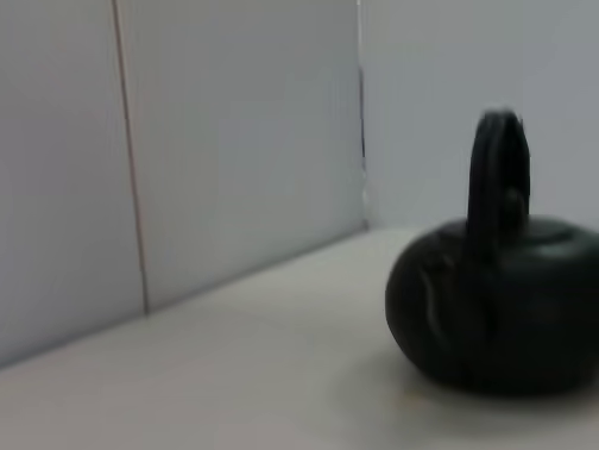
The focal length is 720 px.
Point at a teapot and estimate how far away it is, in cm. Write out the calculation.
Position in the image: (492, 294)
Edge pixels: (492, 112), (492, 394)
Size in the image = 394 − 112 = 282 px
True size ≈ 15.2 cm
Distance = focal length × true size ÷ size in the image = 720 × 15.2 ÷ 282 = 38.8 cm
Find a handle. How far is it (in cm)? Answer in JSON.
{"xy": [499, 169], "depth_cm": 38.3}
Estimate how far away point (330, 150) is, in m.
0.84
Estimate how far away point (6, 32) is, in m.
0.51
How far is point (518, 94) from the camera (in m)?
0.79
